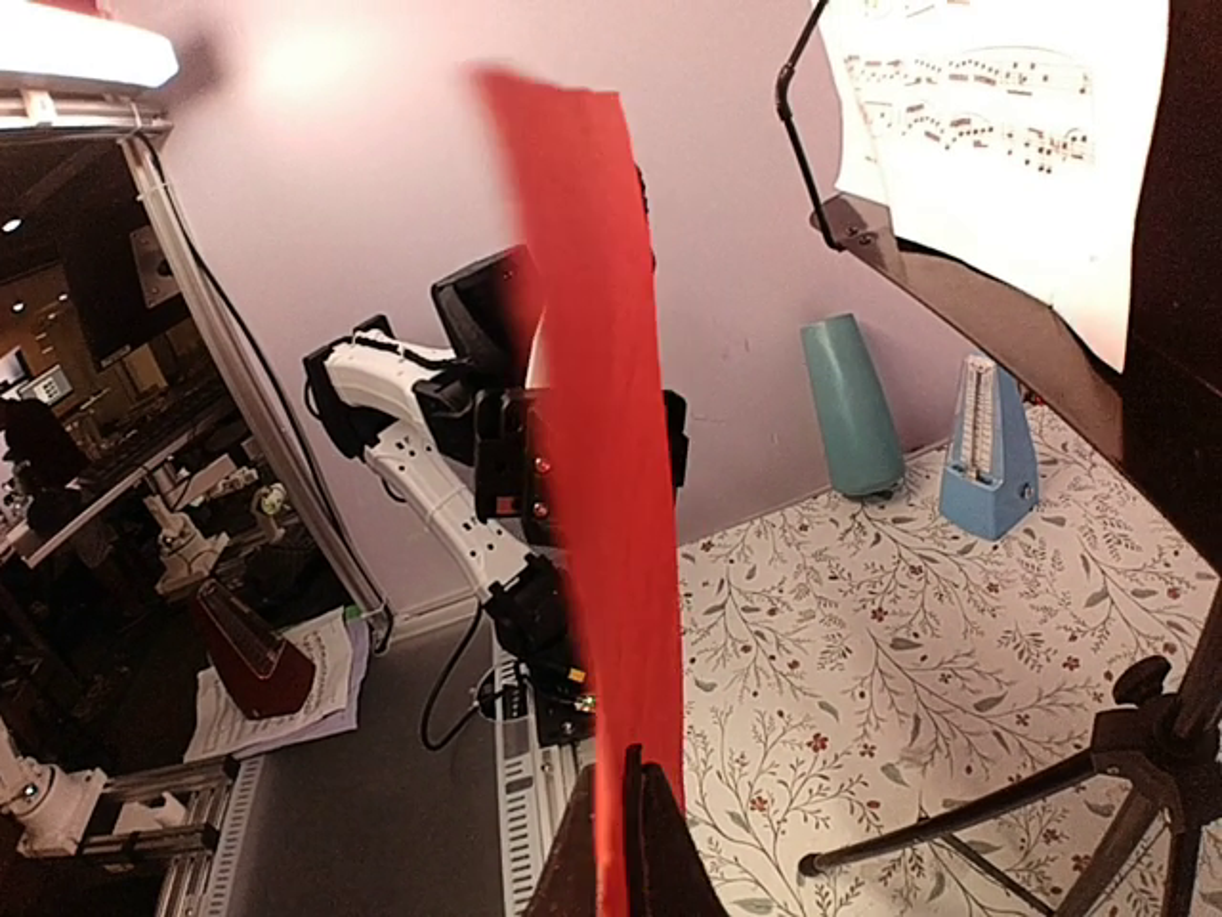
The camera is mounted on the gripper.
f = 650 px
**Need the teal cylinder cup seen at (850, 402)'s length. (in meters)**
0.216 meters

**Determine whether the blue metronome seen at (990, 476) or the sheet seen at (999, 115) is closer to the camera.**
the sheet

